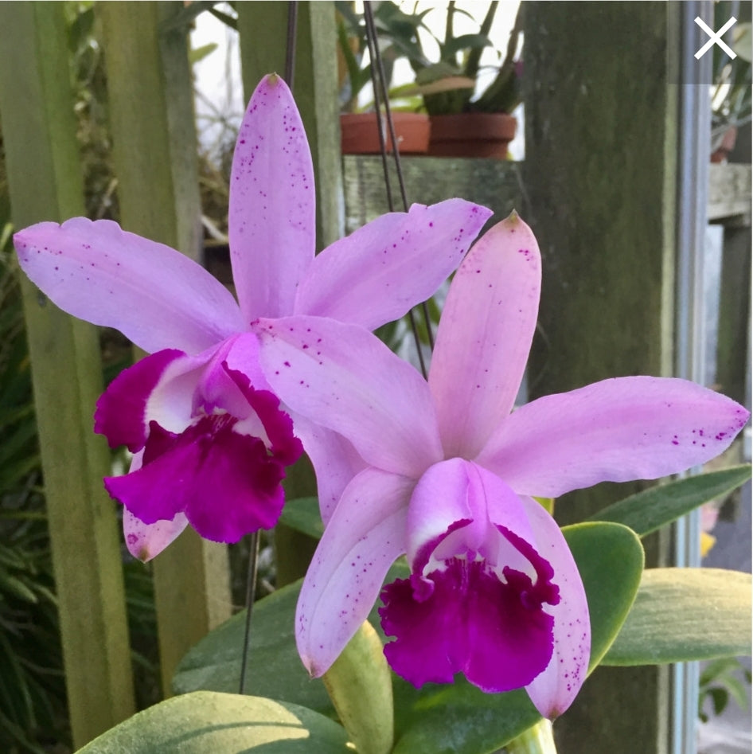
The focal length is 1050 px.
Give the true size of the pink petal near (612, 434) along its longest axis. [mm] Number only.
Answer: 60
11 millimetres: is the pink petal near (612, 434) wider than that? Write 1 for yes and 0 for no.
Answer: 1
Quick check: the purple orchid flower near (470, 481) wider than 300 millimetres? Write 1 for yes and 0 for no.
Answer: 0
